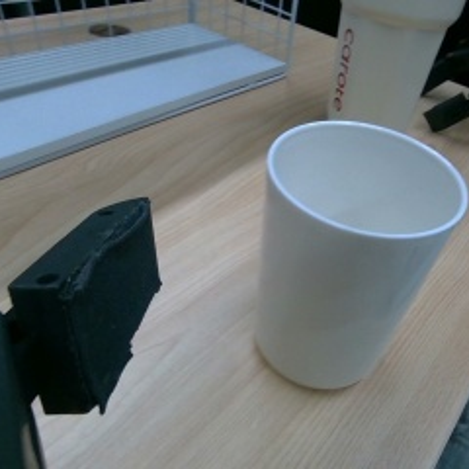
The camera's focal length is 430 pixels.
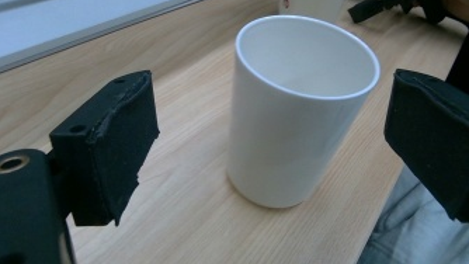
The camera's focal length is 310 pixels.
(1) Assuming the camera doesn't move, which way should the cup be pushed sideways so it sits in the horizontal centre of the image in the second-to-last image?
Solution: left
